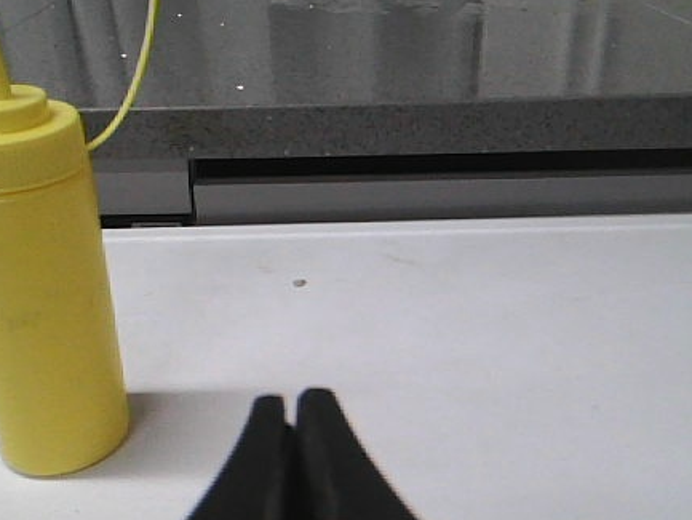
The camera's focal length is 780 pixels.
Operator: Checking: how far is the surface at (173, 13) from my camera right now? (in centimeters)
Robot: I'd estimate 84.3cm.
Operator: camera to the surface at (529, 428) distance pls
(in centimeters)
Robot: Its depth is about 40.0cm.
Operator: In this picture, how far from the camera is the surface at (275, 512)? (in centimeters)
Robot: Depth: 8.2cm.
